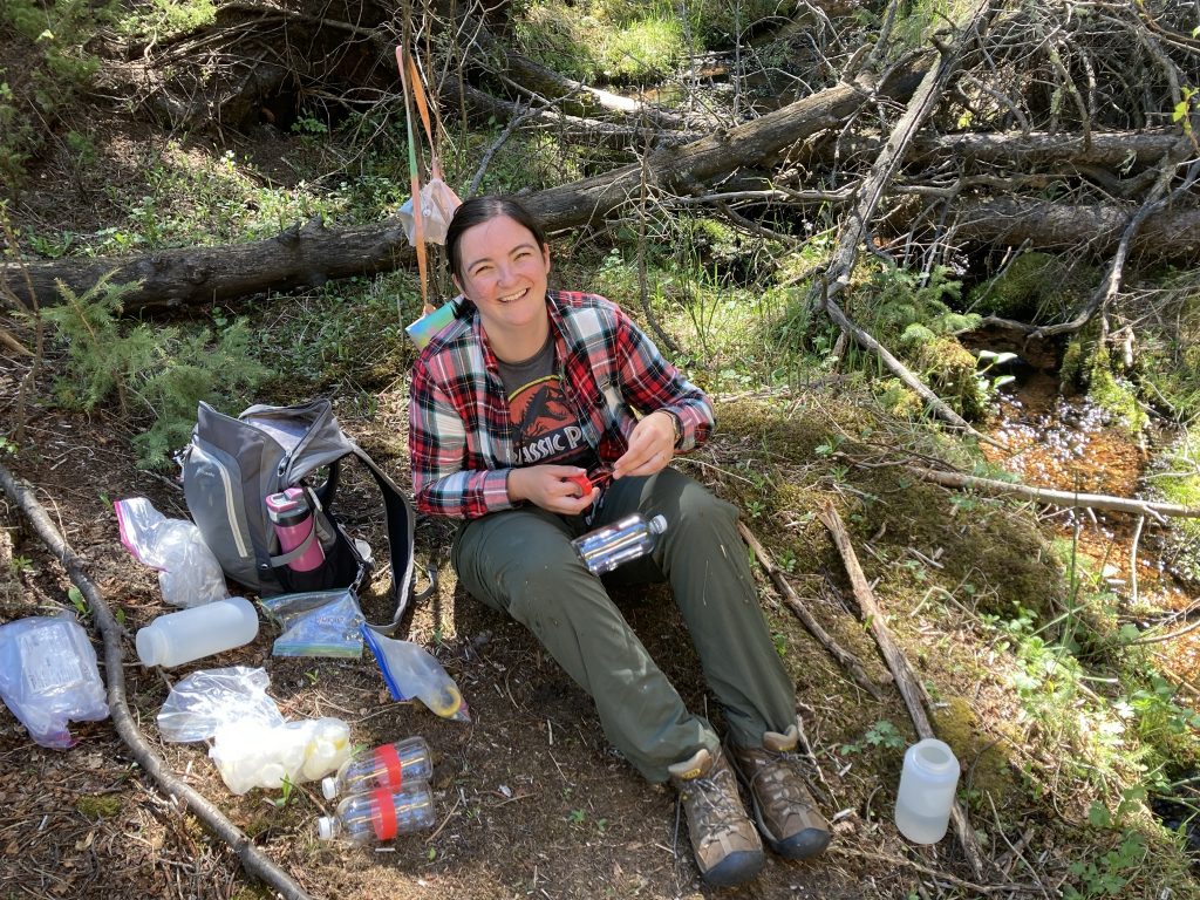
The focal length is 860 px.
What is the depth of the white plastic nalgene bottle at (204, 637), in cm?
253.9
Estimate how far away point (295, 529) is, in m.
2.680
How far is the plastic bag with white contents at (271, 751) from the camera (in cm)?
224.2
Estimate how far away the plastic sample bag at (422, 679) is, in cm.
254.7
